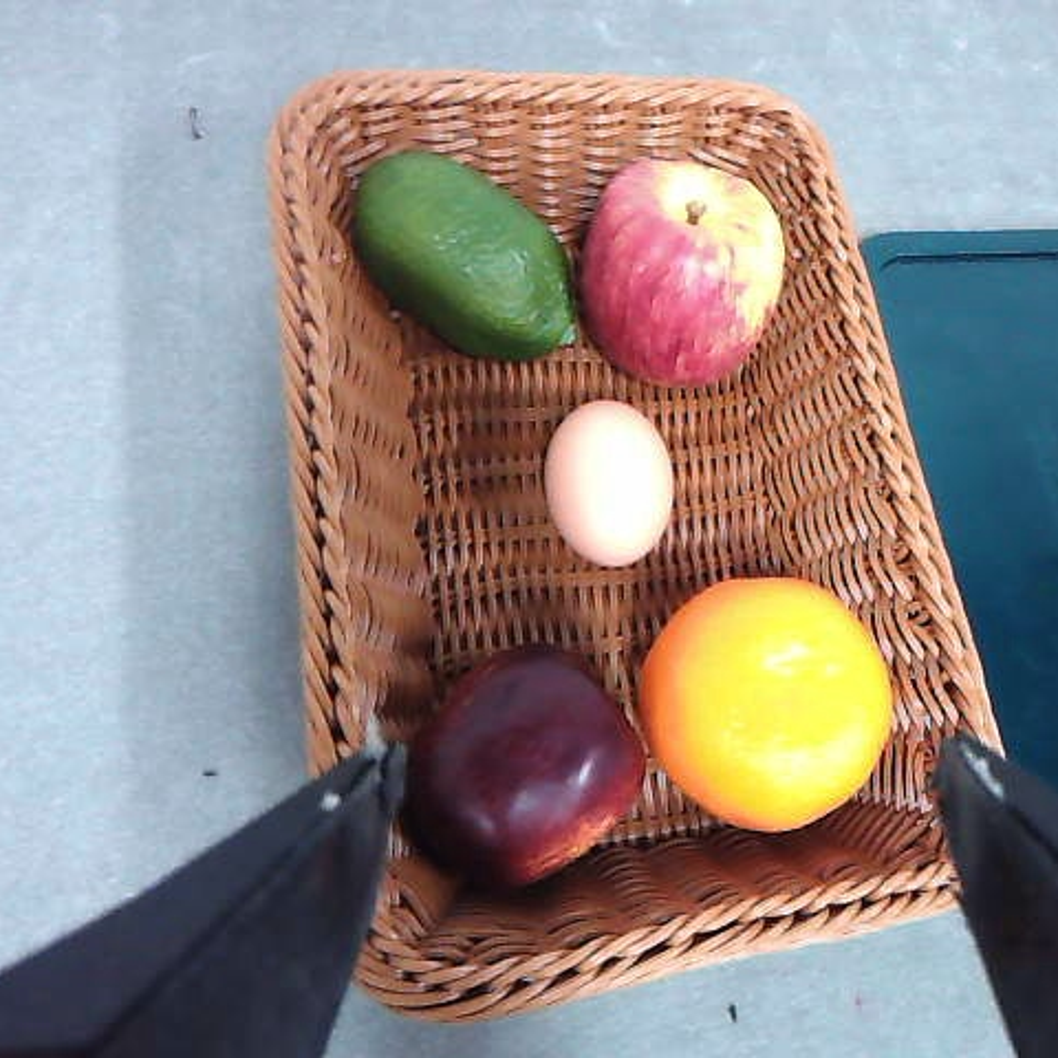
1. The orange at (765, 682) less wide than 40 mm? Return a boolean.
False
